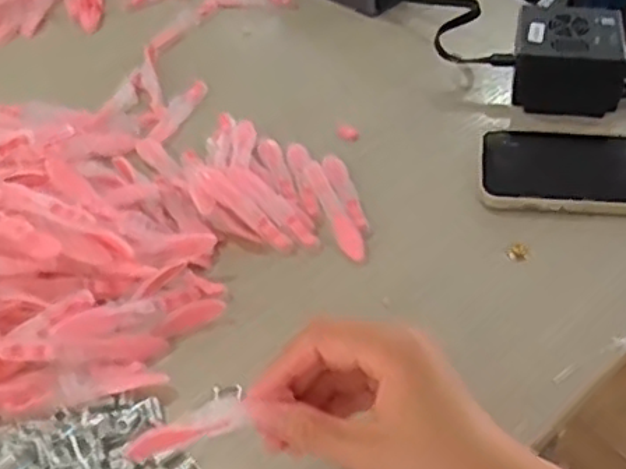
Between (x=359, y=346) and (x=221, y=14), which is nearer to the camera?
(x=359, y=346)

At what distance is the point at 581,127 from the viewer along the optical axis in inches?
20.98

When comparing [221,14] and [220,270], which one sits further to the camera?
[221,14]

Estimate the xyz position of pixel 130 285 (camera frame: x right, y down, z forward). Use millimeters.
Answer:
(-98, 28, 451)

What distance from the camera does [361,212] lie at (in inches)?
19.14

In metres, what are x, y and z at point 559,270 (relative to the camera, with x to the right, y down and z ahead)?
(0.146, 0.021, 0.449)

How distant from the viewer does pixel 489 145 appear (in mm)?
506

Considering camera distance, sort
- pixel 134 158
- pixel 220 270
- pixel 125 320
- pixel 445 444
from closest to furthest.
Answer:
pixel 445 444 < pixel 125 320 < pixel 220 270 < pixel 134 158

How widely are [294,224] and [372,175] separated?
0.069m

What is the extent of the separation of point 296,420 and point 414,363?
0.178ft

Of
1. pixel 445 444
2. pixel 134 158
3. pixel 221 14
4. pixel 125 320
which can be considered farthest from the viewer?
pixel 221 14

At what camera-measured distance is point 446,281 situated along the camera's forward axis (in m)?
0.442

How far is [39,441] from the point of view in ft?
1.297

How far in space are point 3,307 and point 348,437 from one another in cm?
21.8

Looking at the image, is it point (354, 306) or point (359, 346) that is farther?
point (354, 306)

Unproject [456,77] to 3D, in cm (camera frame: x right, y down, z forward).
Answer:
(10.7, -11.7, 57.5)

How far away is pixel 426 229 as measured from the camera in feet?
1.546

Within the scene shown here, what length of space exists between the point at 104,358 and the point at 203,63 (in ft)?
0.916

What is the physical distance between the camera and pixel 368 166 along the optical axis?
0.520m

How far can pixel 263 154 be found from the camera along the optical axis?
1.749 ft

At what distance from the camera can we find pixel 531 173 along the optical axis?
49.0cm

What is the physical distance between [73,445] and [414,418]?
0.172 metres

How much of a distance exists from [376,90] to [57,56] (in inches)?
10.02
